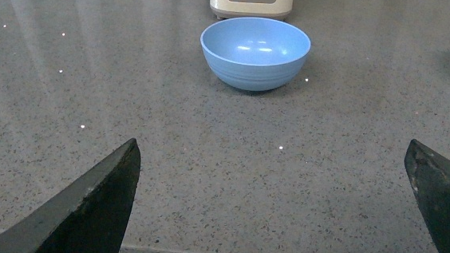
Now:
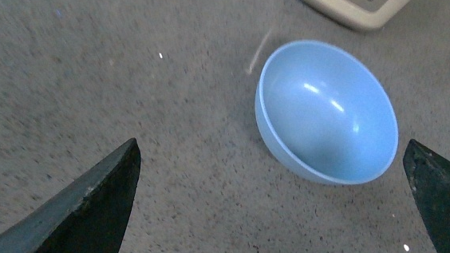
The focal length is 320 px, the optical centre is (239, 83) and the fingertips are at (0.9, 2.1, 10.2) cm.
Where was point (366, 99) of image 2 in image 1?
[284, 35]
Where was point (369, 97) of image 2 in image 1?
[286, 33]
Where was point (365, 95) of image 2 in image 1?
[283, 35]
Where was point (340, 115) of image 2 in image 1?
[273, 54]
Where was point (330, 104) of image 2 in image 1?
[263, 51]
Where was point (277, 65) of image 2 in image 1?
[212, 36]
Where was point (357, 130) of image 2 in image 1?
[287, 54]
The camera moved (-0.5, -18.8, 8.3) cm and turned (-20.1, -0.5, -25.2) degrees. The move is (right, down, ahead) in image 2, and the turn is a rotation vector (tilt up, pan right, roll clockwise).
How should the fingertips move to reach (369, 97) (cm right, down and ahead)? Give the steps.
Same point in image 1: (286, 33)
Lens distortion: small
Corrected for the turn = (286, 33) rotated by (20.1, 0.5, 25.2) degrees = (339, -60)
Parallax in y = -60 − 97 = -157 px
Pixels from centre = -60 − 83 = -143 px
Depth = (focal length × move down − pixels from centre × move ahead) / parallax = (320 × (-18.8) − (-143) × 8.3) / (-157) = (-6016 − (-1186.9)) / (-157) = -4829.1 / (-157) = 30.8 cm
Right of the camera = (x − centre x) × depth / focal length = (369 − 239) × 30.8 / 320 = 12.5 cm
Down from the camera = (y − centre y) × depth / focal length = (97 − 83) × 30.8 / 320 = 1.3 cm
From the fingertips = (right, down, depth) − fingertips = (12.5, 1.3, 30.8) − (0.9, 2.1, 10.2) = (11.6, -0.8, 20.6) cm
Between the fingers? no
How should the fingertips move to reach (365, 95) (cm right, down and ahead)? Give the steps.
Same point in image 1: (283, 35)
Lens distortion: small
Corrected for the turn = (283, 35) rotated by (20.1, 0.5, 25.2) degrees = (335, -59)
Parallax in y = -59 − 95 = -154 px
Pixels from centre = -59 − 83 = -142 px
Depth = (focal length × move down − pixels from centre × move ahead) / parallax = (320 × (-18.8) − (-142) × 8.3) / (-154) = (-6016 − (-1178.6)) / (-154) = -4837.4 / (-154) = 31.4 cm
Right of the camera = (x − centre x) × depth / focal length = (365 − 239) × 31.4 / 320 = 12.4 cm
Down from the camera = (y − centre y) × depth / focal length = (95 − 83) × 31.4 / 320 = 1.2 cm
From the fingertips = (right, down, depth) − fingertips = (12.4, 1.2, 31.4) − (0.9, 2.1, 10.2) = (11.5, -0.9, 21.2) cm
Between the fingers? no
